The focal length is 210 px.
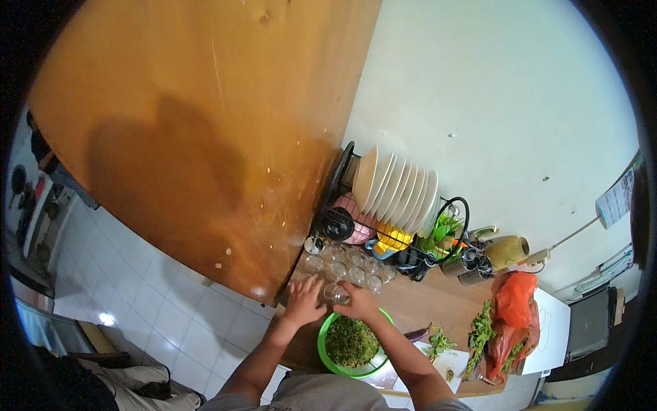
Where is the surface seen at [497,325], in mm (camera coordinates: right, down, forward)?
(841, 540, 661)

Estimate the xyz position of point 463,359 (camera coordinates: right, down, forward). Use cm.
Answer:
(62.9, 65.9, 63.5)

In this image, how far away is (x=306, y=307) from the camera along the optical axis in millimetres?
525

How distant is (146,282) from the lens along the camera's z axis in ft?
3.892

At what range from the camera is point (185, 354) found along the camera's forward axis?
0.999 m

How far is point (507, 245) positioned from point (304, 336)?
103.2cm

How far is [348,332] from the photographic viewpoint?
0.641 meters

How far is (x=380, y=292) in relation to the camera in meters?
0.742

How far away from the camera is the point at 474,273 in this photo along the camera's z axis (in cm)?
72.8

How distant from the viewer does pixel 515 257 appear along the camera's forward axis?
62.0 centimetres

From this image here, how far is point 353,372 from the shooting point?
581mm

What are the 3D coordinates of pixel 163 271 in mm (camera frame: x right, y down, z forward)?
(-1409, 481, 1360)

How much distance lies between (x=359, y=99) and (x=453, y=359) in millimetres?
1078

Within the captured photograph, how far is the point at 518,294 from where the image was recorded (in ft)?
2.252
